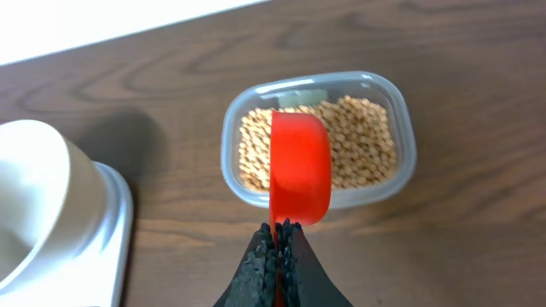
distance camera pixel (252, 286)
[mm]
approximately 65 mm
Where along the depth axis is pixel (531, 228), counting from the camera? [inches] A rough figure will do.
approximately 9 in
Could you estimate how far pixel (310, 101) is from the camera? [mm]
approximately 272 mm
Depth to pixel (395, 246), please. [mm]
approximately 254 mm
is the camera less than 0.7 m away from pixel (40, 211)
yep
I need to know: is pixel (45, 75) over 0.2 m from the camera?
yep
